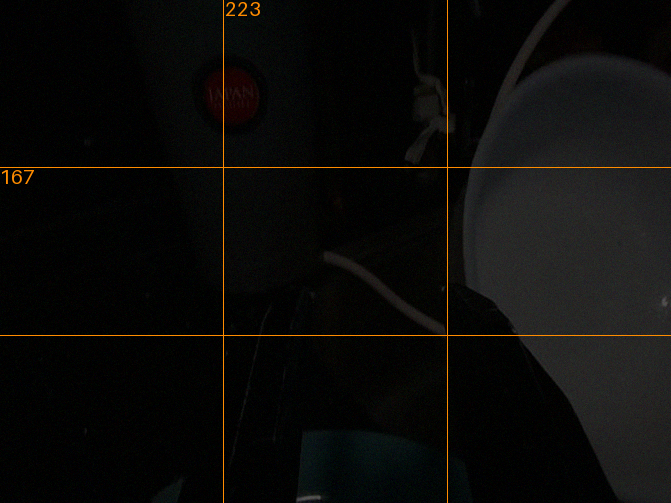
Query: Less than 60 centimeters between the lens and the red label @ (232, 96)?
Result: yes
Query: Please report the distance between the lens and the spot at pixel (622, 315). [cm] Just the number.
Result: 18.9
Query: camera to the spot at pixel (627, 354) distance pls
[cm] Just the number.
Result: 18.2
